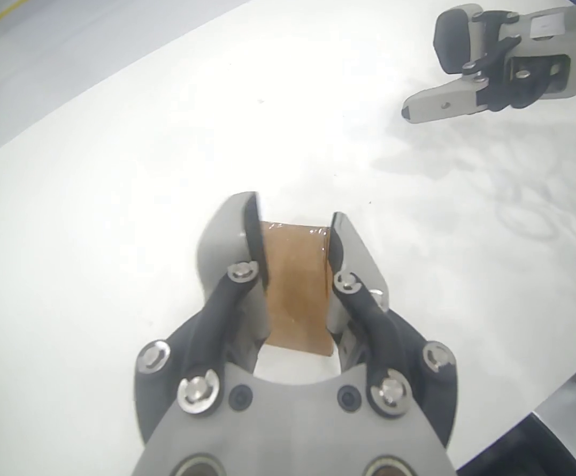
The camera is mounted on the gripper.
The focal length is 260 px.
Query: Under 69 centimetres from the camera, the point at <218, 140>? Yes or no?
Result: yes
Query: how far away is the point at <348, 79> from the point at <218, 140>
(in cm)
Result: 18.0 centimetres
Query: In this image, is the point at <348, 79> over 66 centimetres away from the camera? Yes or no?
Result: no
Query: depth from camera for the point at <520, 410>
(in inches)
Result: 8.0 inches
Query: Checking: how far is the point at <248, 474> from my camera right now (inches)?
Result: 2.0 inches
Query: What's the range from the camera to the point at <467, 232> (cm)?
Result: 24.2 centimetres
